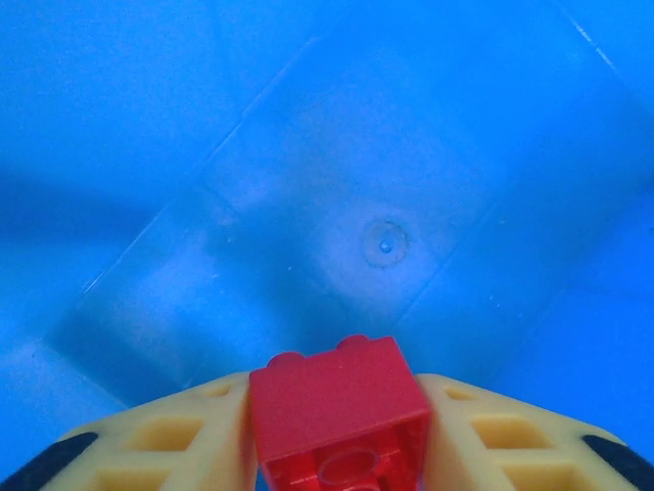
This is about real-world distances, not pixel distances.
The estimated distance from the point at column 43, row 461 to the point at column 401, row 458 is 6.0 centimetres.
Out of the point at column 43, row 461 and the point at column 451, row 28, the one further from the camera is the point at column 451, row 28.
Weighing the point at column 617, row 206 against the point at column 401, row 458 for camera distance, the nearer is the point at column 401, row 458.
